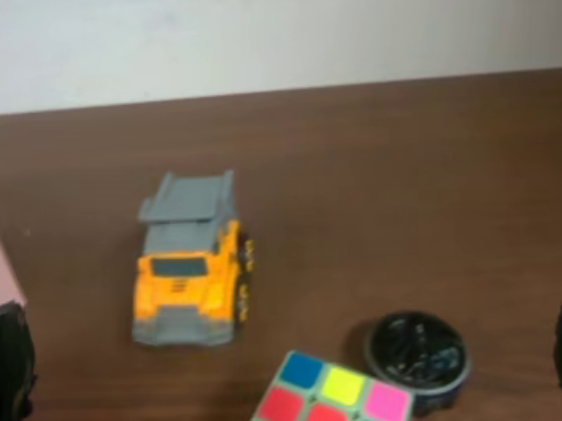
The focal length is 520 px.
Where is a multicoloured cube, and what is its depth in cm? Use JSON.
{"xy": [324, 397], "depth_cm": 20.8}
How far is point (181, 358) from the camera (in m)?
0.297
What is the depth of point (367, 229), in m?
0.388
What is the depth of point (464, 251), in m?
0.360
